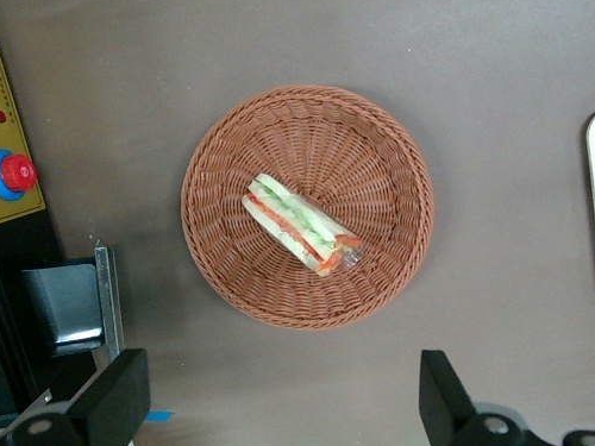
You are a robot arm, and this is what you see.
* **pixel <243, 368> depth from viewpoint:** 65.8 centimetres
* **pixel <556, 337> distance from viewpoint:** 61.7 centimetres
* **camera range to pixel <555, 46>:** 51.9 centimetres
